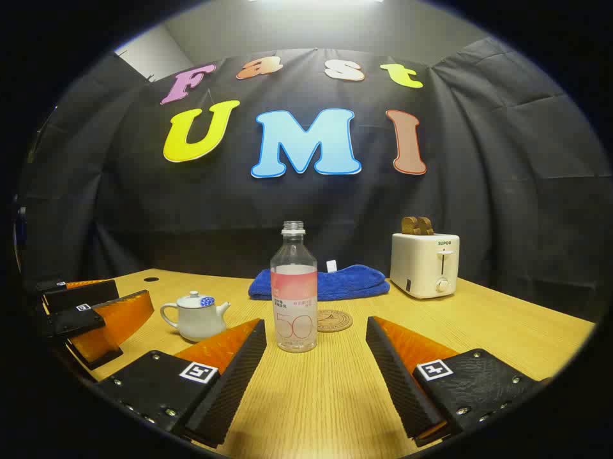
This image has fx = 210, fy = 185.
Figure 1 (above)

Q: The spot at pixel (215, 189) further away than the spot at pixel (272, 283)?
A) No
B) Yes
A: B
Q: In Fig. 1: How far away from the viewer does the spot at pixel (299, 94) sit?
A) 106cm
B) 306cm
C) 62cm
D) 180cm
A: C
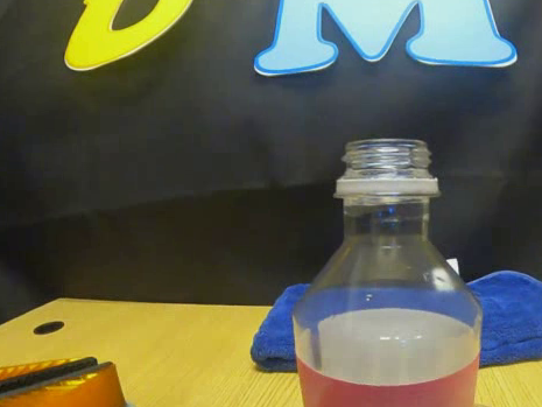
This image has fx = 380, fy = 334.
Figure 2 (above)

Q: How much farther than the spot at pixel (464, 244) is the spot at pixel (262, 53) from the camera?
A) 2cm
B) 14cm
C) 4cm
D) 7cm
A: D
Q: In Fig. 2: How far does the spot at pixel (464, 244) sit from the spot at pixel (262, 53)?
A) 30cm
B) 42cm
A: B
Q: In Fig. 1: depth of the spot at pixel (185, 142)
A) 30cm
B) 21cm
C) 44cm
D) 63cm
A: D
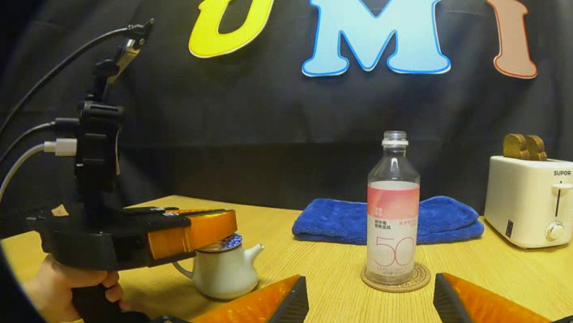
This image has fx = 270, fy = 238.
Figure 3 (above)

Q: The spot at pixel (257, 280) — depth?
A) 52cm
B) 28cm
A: B
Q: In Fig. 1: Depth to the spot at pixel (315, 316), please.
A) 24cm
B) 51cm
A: A
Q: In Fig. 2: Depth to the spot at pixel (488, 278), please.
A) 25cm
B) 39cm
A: B
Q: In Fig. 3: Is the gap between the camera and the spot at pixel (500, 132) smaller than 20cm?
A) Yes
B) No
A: B
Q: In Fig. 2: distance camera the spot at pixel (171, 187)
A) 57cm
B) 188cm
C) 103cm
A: A
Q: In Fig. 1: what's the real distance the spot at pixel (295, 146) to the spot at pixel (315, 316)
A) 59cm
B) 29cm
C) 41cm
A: A
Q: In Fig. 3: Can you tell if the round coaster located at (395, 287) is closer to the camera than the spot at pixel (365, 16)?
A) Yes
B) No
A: A
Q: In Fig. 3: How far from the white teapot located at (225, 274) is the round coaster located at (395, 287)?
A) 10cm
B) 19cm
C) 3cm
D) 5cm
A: B
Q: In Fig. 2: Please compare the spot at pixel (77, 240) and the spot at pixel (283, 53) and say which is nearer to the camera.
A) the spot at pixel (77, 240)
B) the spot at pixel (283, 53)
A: B
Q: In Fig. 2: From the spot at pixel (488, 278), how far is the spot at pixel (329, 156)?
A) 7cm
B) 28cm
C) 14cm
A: B
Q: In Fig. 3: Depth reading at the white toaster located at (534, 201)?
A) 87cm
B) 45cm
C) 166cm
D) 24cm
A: D
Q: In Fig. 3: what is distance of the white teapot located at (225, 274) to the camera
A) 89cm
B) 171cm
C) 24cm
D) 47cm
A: C
